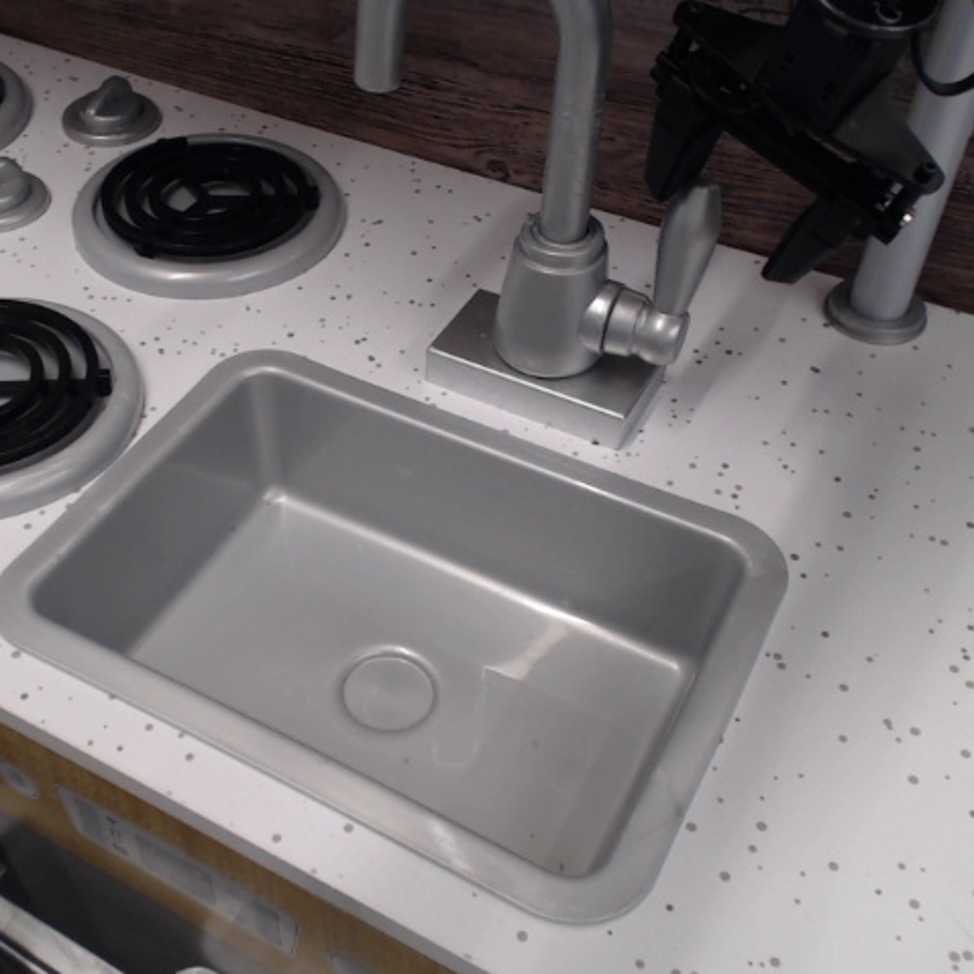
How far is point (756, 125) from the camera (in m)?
0.419
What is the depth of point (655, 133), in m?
0.440
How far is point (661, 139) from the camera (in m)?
0.440
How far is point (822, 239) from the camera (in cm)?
41.9
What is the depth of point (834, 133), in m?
0.396
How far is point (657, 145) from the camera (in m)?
0.444
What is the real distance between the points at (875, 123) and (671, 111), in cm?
6.7
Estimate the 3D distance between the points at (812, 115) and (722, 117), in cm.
4.0
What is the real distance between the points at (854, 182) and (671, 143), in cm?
6.5
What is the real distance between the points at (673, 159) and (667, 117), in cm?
1.7
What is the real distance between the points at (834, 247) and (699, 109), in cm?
6.5
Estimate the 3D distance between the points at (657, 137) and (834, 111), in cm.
6.9
